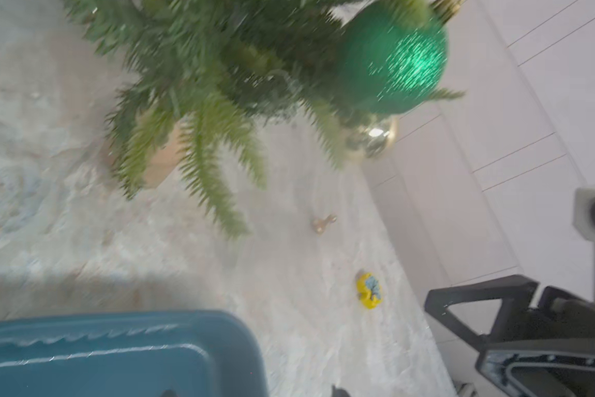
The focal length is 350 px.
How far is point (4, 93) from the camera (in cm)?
32.6
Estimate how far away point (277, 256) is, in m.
0.474
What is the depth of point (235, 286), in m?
0.412
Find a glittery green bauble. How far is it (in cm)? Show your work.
Position in the image: (393, 56)
Endpoints: (340, 48), (442, 73)
Apparent size = √((442 − 340)² + (73 − 48)²) = 105 px
Real size ≈ 5.4 cm
Depth = focal length × real size / apparent size = 350 × 5.4 / 105 = 18.0 cm
